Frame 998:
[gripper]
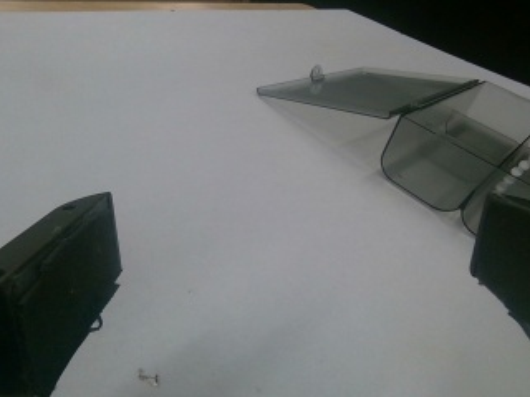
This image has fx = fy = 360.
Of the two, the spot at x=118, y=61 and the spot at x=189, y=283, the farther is the spot at x=118, y=61.
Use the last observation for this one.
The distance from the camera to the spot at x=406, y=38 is sixty-three centimetres.
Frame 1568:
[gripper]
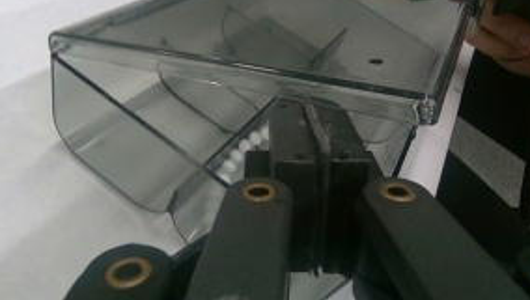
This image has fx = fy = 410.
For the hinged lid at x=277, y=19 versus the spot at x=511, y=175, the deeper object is the spot at x=511, y=175.
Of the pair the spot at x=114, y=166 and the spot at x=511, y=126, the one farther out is the spot at x=511, y=126.
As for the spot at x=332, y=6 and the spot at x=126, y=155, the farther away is the spot at x=332, y=6.
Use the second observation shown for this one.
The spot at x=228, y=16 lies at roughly seventeen centimetres from the camera.
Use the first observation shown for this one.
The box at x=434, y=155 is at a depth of twenty-two centimetres.
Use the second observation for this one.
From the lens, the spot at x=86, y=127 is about fifteen centimetres away.
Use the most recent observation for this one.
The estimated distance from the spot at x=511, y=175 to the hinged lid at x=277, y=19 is one hundred twenty-eight centimetres.
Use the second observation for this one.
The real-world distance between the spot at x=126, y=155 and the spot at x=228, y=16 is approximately seven centimetres.
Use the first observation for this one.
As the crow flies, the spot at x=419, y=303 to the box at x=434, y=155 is ten centimetres.
